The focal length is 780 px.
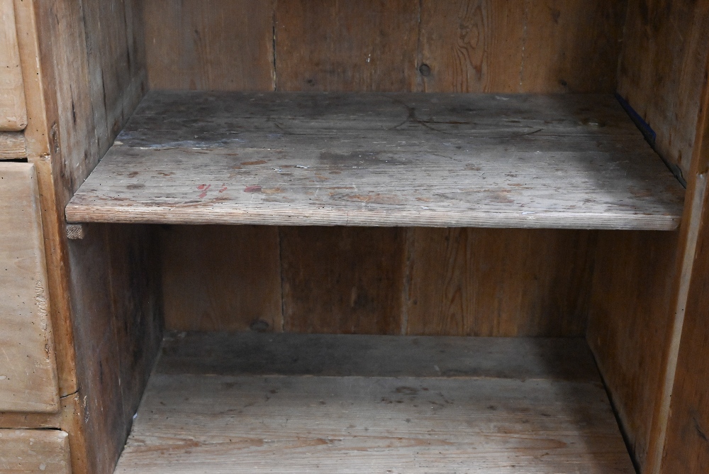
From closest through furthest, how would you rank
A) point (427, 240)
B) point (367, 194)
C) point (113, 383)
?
point (367, 194) < point (113, 383) < point (427, 240)

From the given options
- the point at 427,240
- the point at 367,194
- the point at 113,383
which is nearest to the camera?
the point at 367,194

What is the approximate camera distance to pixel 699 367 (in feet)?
3.53

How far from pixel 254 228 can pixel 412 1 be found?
0.55m

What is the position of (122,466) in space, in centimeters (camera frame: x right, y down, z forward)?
(-41, 40, 136)

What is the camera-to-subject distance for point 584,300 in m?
1.69

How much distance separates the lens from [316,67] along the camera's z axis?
1513 mm

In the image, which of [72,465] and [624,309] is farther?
[624,309]

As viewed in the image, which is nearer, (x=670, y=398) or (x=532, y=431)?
(x=670, y=398)

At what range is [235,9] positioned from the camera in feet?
4.83

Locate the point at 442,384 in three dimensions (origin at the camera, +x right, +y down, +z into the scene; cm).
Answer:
(18, 30, 158)

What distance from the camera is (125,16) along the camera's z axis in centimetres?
138

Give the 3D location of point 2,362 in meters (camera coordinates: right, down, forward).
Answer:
(-0.52, 0.18, 1.14)

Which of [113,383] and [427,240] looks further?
[427,240]

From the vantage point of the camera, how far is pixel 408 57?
1.50 m

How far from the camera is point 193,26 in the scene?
4.87 feet

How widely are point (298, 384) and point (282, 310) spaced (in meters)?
0.19

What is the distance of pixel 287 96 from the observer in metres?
1.51

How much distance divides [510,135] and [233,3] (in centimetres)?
58

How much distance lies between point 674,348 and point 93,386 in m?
0.90

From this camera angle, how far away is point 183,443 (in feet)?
4.64

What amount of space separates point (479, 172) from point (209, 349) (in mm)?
755

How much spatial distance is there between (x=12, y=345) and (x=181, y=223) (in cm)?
31
